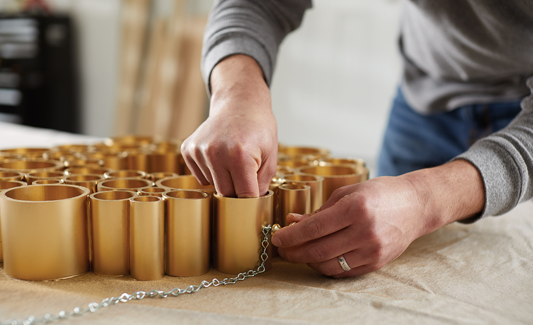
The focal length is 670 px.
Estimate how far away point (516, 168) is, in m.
0.701
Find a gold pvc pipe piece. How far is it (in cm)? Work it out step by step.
Location: (187, 232)
Opposite edges: (186, 276), (187, 190)
Size in pixels = √((187 - 186)² + (276 - 190)²) = 86 px
Physical size ≈ 8.5 cm
Depth = focal length · physical size / size in pixels = 670 · 8.5 / 86 = 66.2 cm
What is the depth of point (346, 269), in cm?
65.0
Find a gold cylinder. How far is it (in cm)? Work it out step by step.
Location: (110, 231)
Opposite edges: (110, 191), (110, 275)
Size in pixels = 275 - 191 = 84 px
Physical size ≈ 8.2 cm
Depth = focal length · physical size / size in pixels = 670 · 8.2 / 84 = 65.4 cm
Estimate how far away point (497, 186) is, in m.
0.702
